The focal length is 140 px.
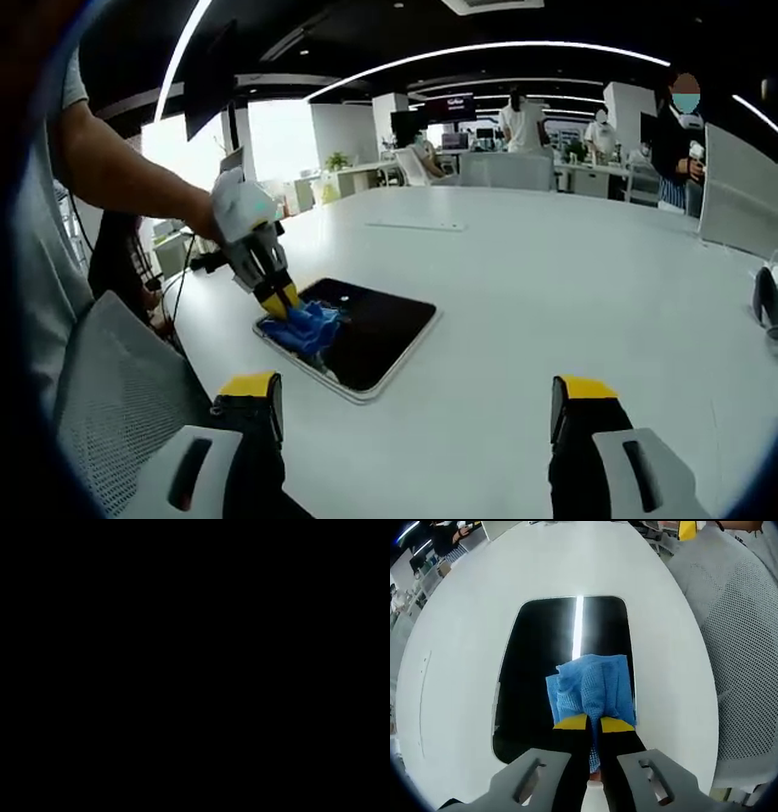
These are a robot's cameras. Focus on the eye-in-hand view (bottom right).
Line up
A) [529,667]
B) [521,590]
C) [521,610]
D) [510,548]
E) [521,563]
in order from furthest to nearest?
[510,548], [521,563], [521,590], [521,610], [529,667]

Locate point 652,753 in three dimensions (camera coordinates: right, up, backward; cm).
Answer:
(3.7, -4.9, -6.2)

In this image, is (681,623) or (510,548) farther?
(510,548)

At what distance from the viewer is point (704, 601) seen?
0.153m

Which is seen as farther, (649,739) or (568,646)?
(568,646)

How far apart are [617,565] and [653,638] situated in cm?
17.8

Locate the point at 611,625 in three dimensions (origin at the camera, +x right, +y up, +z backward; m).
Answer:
(0.034, 0.051, -0.170)

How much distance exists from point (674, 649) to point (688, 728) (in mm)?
98

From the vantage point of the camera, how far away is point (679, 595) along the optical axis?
0.184 meters

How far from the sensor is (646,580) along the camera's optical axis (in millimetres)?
202

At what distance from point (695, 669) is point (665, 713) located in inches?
2.77

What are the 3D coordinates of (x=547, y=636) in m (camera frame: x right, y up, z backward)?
(-0.046, 0.037, -0.173)

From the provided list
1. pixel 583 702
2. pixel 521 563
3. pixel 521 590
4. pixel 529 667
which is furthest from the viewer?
pixel 521 563

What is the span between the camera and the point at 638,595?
190 mm

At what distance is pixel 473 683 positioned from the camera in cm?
16.8

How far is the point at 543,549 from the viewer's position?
0.291 m

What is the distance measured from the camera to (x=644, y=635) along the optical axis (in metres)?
0.164

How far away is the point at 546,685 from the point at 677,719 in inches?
5.89

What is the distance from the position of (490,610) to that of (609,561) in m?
0.260

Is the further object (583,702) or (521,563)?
(521,563)

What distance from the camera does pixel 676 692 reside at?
5.29 inches

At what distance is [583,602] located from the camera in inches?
7.43

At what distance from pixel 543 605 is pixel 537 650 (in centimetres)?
7.7
